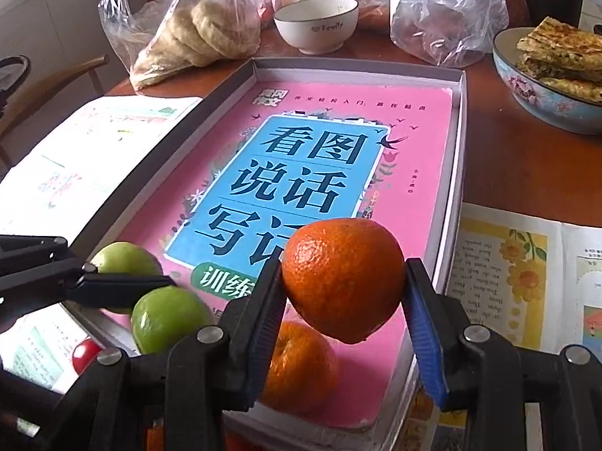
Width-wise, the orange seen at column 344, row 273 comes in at 3.8 centimeters.
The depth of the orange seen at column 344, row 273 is 10.0 centimeters.
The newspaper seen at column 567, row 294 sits 16.9 centimeters from the camera.
